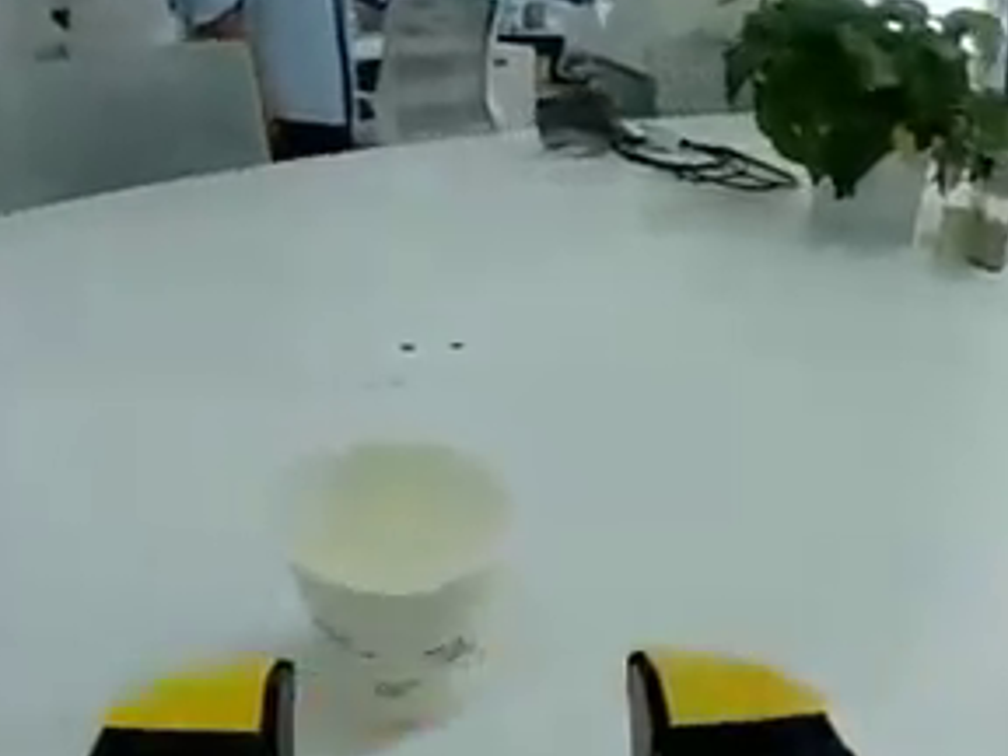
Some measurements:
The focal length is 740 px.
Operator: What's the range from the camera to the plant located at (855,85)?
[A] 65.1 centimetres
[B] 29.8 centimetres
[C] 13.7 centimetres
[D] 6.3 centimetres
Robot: A
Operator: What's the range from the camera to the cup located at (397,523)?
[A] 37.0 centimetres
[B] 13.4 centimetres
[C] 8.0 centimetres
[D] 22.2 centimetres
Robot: D
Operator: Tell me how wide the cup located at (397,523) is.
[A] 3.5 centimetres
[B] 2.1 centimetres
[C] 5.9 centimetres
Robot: C
